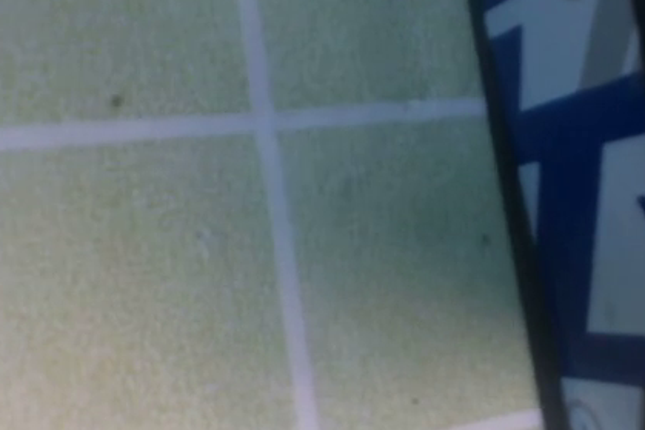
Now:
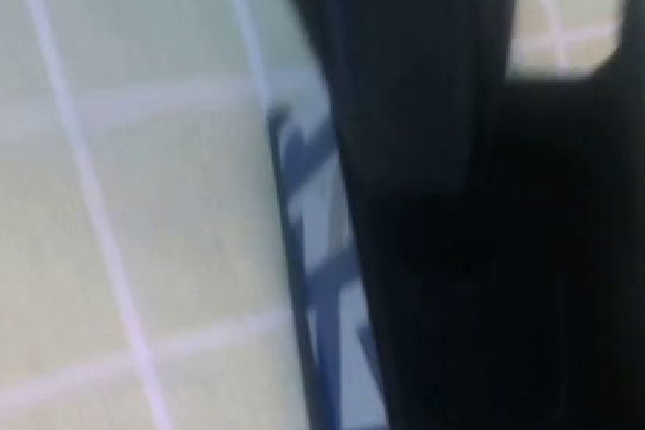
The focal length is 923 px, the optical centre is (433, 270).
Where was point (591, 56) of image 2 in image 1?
out of view
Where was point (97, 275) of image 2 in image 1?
out of view
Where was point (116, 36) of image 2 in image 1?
out of view
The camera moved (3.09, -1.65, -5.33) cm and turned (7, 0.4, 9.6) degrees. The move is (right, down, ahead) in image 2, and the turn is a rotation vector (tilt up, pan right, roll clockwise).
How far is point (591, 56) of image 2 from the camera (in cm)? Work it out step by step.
In image 1: out of view, so can't triangulate
Estimated depth ≈ 23.6 cm
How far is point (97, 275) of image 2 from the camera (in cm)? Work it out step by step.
In image 1: out of view, so can't triangulate
Estimated depth ≈ 17.7 cm
